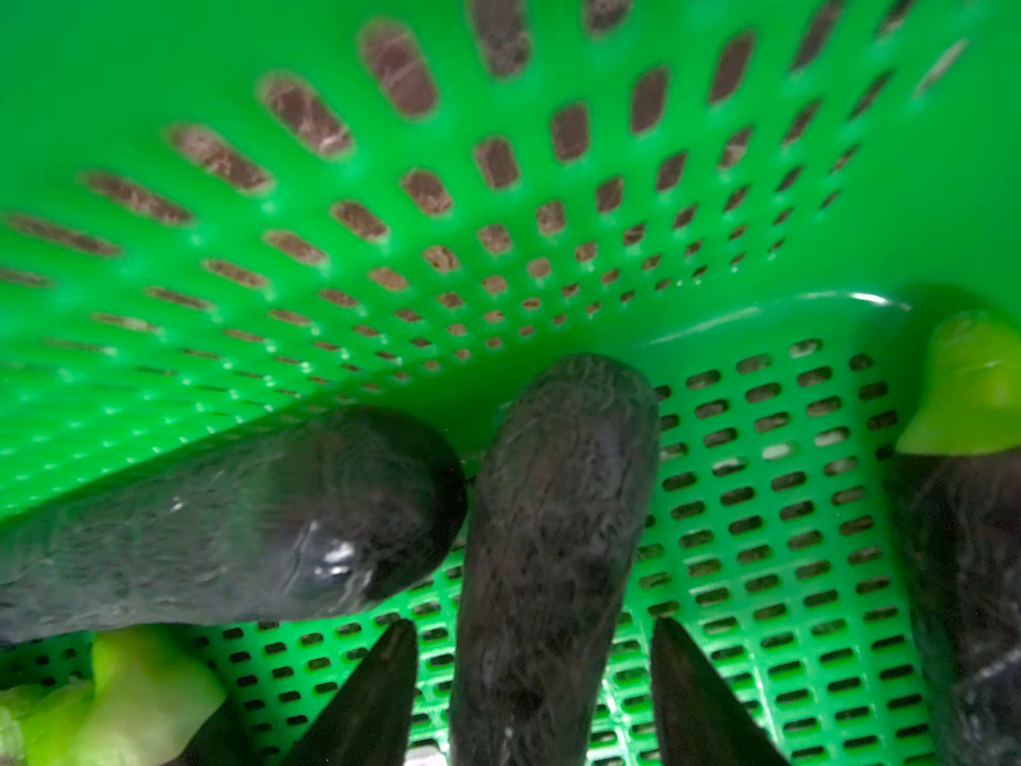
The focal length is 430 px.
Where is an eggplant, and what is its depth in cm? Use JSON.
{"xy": [294, 525], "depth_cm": 7.9}
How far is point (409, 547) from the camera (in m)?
0.08
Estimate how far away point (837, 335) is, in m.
0.10
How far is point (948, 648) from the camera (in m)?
0.08
